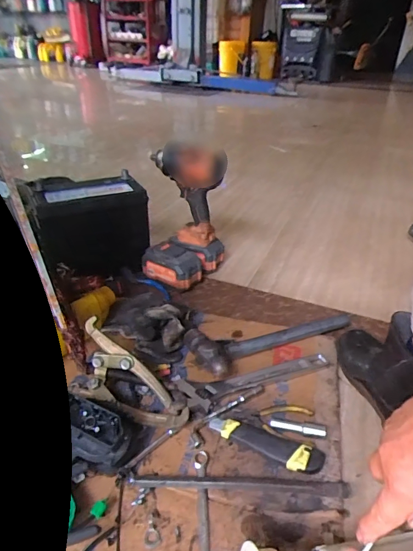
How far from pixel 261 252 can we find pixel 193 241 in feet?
0.759

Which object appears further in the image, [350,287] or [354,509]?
[350,287]

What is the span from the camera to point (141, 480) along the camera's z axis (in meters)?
0.501

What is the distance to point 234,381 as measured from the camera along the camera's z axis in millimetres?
650

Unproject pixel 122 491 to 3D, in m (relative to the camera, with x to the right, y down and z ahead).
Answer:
(-0.107, 0.274, 0.506)

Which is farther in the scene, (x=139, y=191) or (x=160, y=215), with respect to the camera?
(x=160, y=215)

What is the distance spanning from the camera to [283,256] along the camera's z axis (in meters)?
1.067

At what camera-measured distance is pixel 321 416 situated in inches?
24.04

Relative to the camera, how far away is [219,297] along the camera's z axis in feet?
2.938

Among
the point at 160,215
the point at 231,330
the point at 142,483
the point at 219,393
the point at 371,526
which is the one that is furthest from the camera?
the point at 160,215

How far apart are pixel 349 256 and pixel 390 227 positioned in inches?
11.40

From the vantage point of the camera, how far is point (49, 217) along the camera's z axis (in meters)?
0.801

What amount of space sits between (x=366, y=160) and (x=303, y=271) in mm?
1161

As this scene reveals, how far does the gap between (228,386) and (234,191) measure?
964 mm

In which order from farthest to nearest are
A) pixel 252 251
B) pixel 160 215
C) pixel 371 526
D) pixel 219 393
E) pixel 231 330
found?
1. pixel 160 215
2. pixel 252 251
3. pixel 231 330
4. pixel 219 393
5. pixel 371 526

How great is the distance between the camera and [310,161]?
1.820m

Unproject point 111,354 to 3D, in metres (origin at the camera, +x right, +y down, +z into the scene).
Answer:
(-0.145, 0.120, 0.605)

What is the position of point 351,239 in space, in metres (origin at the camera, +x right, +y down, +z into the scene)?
(0.427, -0.106, 1.176)

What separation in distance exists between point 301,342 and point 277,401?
0.148m

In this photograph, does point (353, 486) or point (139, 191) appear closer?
point (353, 486)

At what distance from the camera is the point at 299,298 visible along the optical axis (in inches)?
35.25

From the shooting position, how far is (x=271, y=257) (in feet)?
3.486

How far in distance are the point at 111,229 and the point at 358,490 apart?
2.201ft
